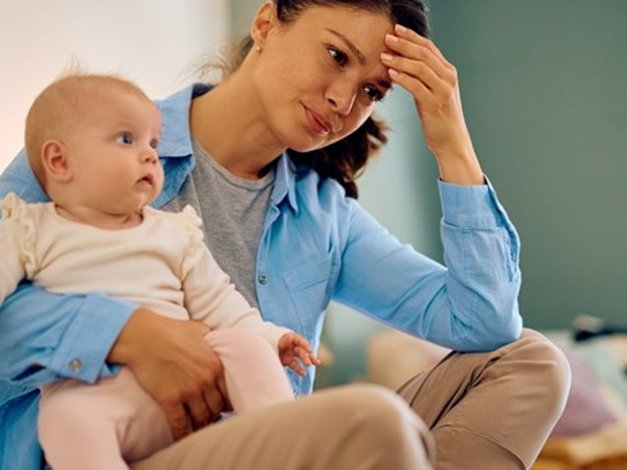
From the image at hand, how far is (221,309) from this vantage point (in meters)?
1.13

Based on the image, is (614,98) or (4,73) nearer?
(4,73)

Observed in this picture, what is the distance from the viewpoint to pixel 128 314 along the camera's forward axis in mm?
1016

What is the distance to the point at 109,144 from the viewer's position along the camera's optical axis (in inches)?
41.6

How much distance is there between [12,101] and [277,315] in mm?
915

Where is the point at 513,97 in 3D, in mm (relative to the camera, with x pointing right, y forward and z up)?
(715, 3653, 493)

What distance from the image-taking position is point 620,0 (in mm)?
3510

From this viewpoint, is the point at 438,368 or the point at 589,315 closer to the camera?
the point at 438,368

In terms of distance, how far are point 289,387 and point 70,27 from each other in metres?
1.38

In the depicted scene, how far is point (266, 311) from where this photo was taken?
1346 millimetres

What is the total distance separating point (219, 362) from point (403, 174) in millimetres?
2329

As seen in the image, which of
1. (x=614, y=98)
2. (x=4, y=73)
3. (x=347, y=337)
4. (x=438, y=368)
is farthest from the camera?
(x=614, y=98)

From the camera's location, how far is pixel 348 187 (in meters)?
1.56

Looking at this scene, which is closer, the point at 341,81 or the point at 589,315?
the point at 341,81

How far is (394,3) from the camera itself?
1.38 meters

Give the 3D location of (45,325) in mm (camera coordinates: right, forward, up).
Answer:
(-263, 1002, -89)

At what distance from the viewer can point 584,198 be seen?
11.6ft

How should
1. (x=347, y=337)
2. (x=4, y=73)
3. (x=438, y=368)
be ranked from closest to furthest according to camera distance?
(x=438, y=368) → (x=4, y=73) → (x=347, y=337)

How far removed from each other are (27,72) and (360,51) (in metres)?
0.93

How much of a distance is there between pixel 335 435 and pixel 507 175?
2944 millimetres

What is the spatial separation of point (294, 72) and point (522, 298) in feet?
7.98

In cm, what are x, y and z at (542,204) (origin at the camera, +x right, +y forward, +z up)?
(81, 361, 11)

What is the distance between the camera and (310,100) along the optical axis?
1353 mm
